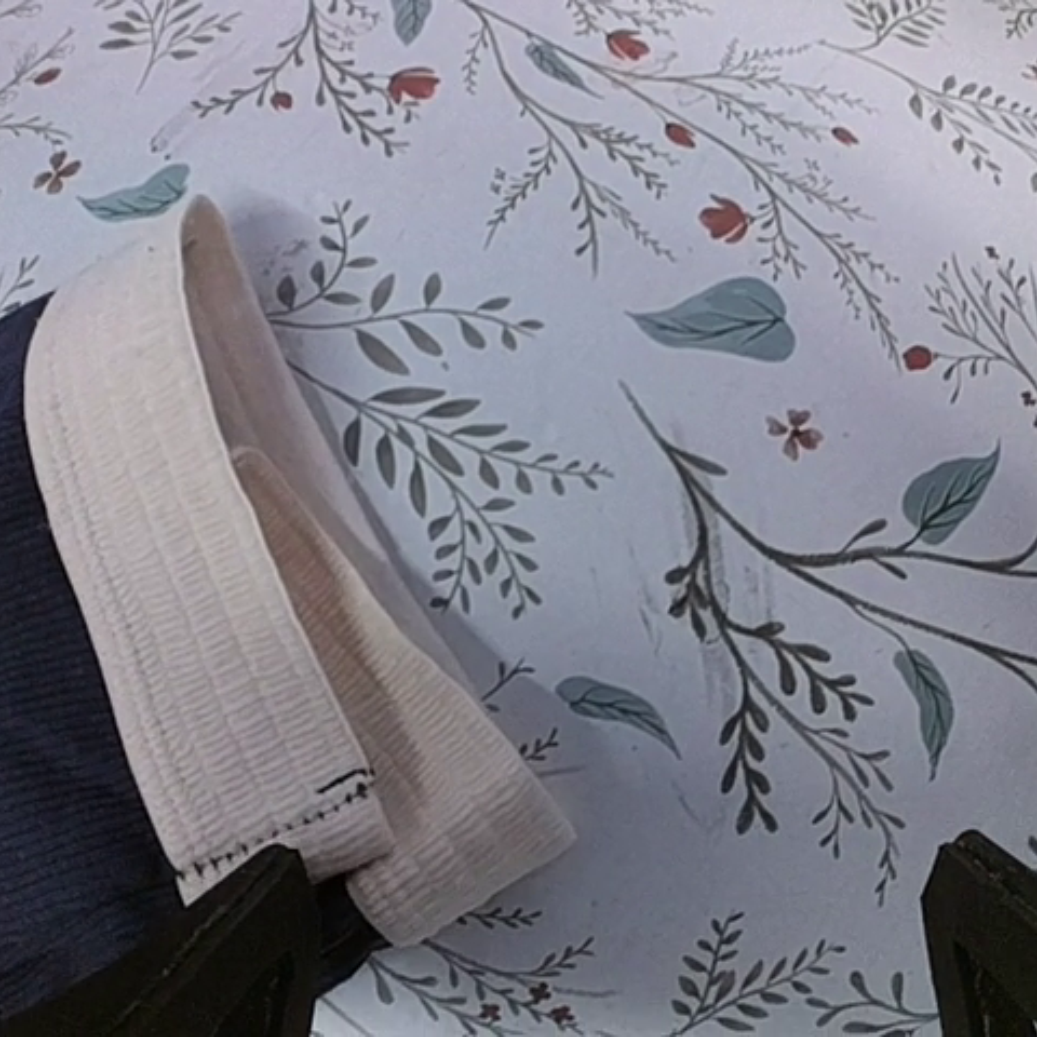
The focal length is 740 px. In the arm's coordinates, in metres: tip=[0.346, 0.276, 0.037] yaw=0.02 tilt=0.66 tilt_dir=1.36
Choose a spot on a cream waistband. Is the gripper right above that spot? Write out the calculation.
Cream waistband: at (199, 629)
Going straight down, the gripper lands at: (592, 841)
Gap right in the picture ≈ -0.060 m
Gap up in the picture ≈ 0.036 m
Picture right, in the arm's axes = (cos(yaw), sin(yaw)) = (cos(0.02), sin(0.02)) = (1.000, 0.020)
Picture up, in the arm's axes = (-sin(yaw), cos(yaw)) = (-0.020, 1.000)
Move = gap right × picture right + gap up × picture up = -0.060 × (1.000, 0.020) + 0.036 × (-0.020, 1.000) = (-0.061, 0.035) m
Target = tip + move = (0.346, 0.276) + (-0.061, 0.035) = (0.285, 0.311) m
Distance to move = √((-0.061)² + 0.035²) = 0.070 m
Lined up (within 0.02 m)? 0.070 ≥ 0.02, so no
